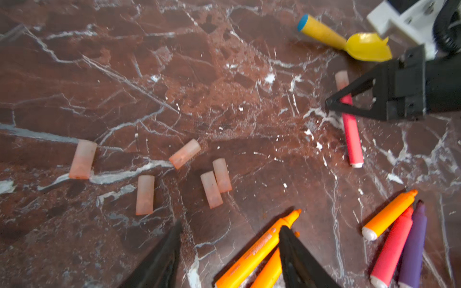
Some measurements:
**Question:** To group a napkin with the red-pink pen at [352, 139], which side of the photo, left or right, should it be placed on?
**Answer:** Right.

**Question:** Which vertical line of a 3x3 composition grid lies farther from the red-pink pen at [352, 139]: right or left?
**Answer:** Left.

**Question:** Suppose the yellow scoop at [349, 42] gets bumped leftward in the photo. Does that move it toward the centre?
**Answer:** Yes.

